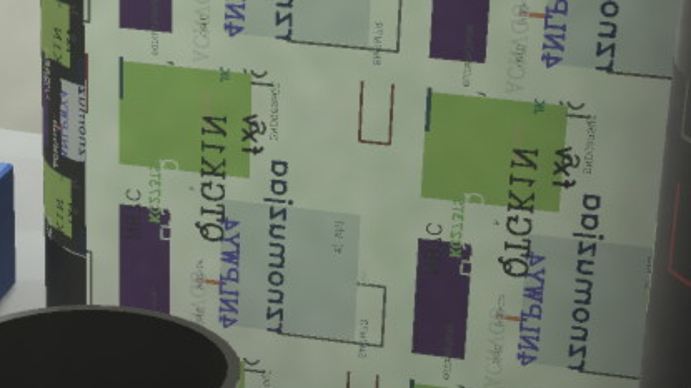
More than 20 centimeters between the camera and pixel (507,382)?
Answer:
yes
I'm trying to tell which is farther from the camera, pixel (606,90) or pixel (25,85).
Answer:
pixel (25,85)
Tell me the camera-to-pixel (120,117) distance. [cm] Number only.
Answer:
51.1
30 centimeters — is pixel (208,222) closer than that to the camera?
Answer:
no
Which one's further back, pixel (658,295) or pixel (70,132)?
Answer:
pixel (70,132)
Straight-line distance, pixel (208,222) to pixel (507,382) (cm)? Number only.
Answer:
9.1
